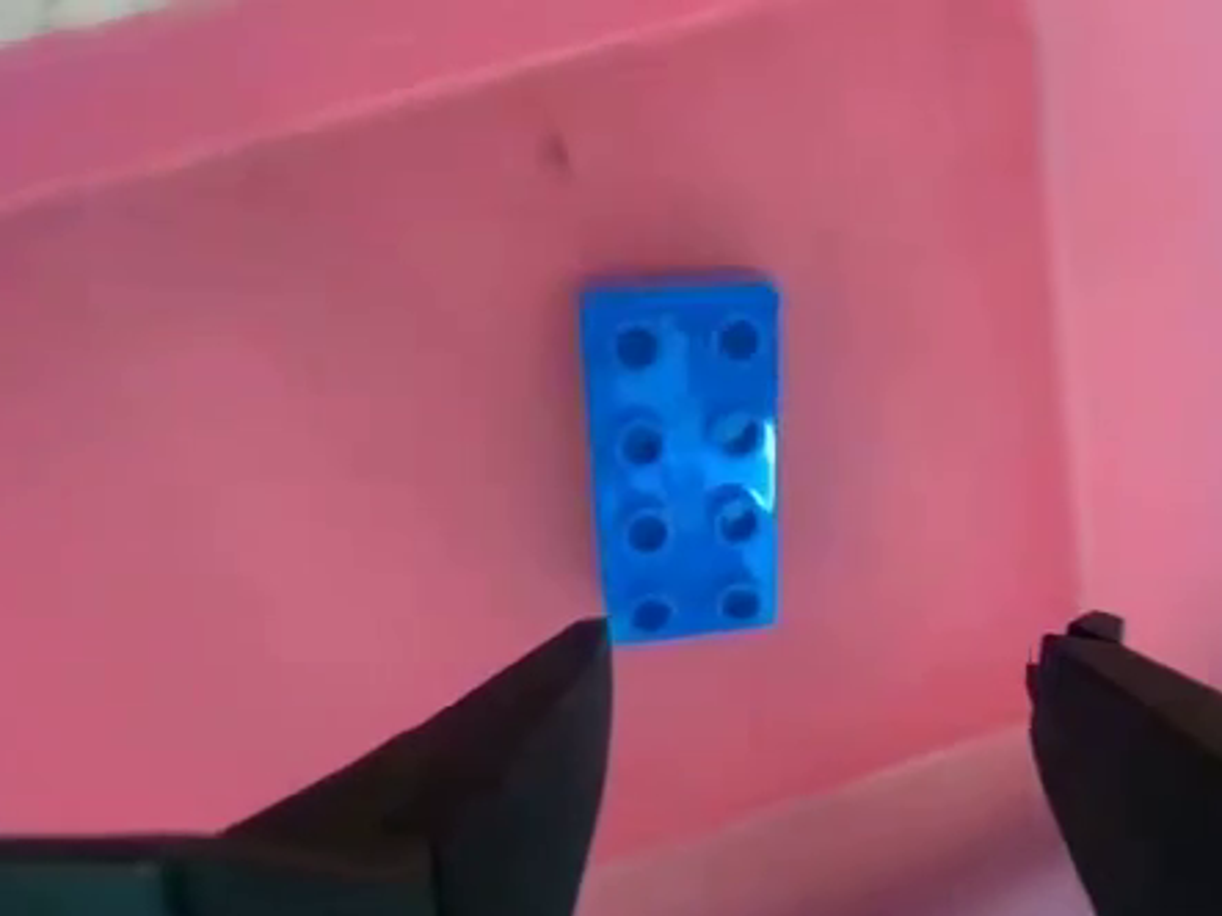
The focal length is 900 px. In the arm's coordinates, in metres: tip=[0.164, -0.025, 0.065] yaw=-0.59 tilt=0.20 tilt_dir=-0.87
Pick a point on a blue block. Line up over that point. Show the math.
Blue block: pixel (679, 453)
Spot straight below the gripper: (723, 477)
Offset right in the picture ≈ -0.007 m
Offset up in the picture ≈ 0.005 m
Picture right, in the arm's axes = (cos(yaw), sin(yaw)) = (cos(-0.59), sin(-0.59)) = (0.831, -0.556)
Picture up, in the arm's axes = (-sin(yaw), cos(yaw)) = (0.556, 0.831)
Move = offset right * picture right + offset up * picture up = -0.007 * (0.831, -0.556) + 0.005 * (0.556, 0.831) = (-0.003, 0.008) m
New position = tip + move = (0.164, -0.025) + (-0.003, 0.008) = (0.161, -0.017) m
Length of the move = sqrt((-0.003)^2 + 0.008^2) = 0.009 m
Lined up to begin with (within 0.02 m)? 0.009 < 0.02, so yes
